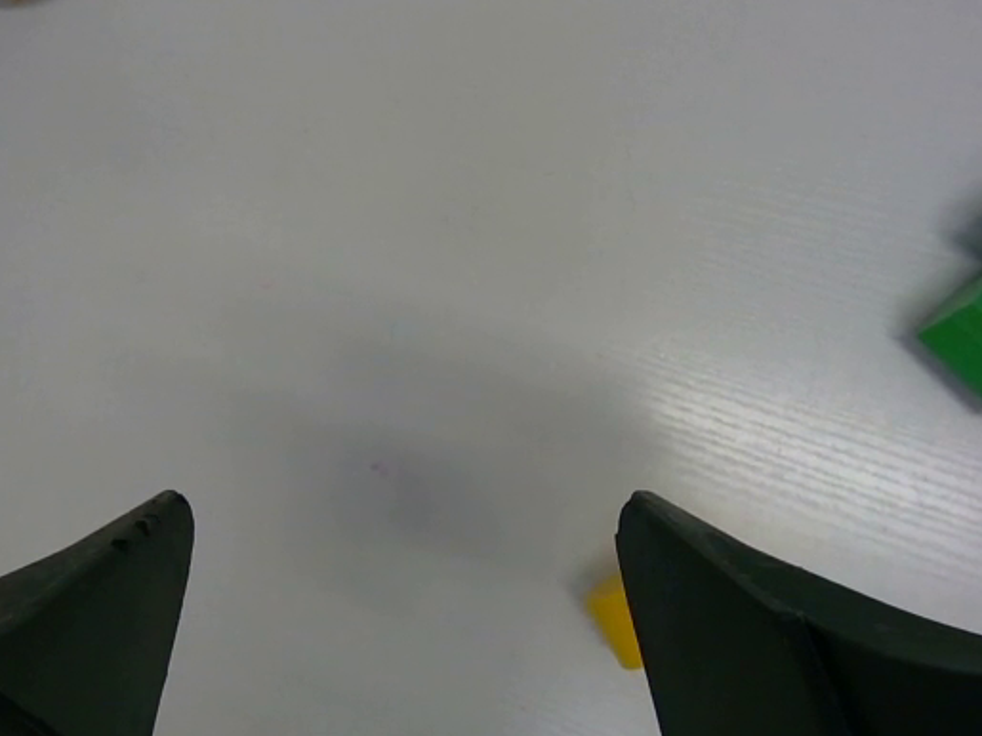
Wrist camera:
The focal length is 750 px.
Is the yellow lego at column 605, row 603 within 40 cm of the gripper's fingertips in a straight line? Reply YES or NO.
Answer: YES
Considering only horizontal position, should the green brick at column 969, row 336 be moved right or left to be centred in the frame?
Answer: left
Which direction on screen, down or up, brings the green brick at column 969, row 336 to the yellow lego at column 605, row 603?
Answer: down
